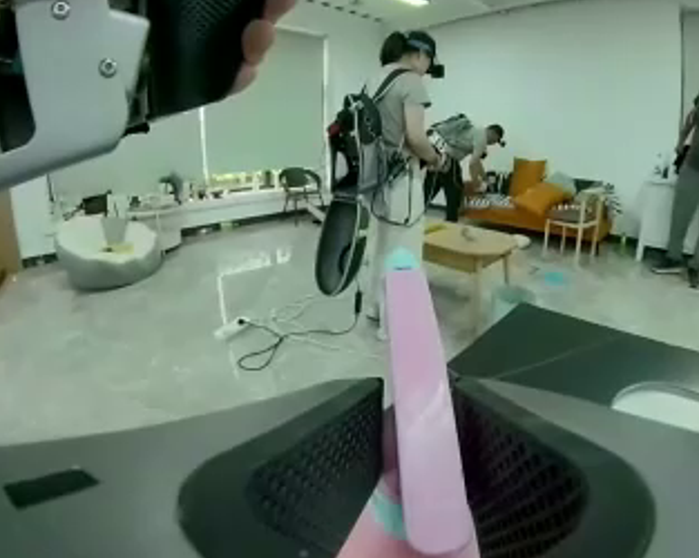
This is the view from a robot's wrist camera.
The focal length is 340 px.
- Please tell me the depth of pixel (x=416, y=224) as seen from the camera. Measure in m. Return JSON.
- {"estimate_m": 1.59}
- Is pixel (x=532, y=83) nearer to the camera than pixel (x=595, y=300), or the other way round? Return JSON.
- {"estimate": "pixel (x=595, y=300)"}
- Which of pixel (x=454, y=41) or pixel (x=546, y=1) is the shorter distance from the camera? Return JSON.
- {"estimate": "pixel (x=546, y=1)"}
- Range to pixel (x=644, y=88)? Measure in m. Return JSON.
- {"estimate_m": 2.17}
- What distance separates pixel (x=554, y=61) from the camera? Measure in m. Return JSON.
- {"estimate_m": 2.74}
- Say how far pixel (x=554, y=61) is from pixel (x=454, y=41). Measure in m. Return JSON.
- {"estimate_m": 1.42}
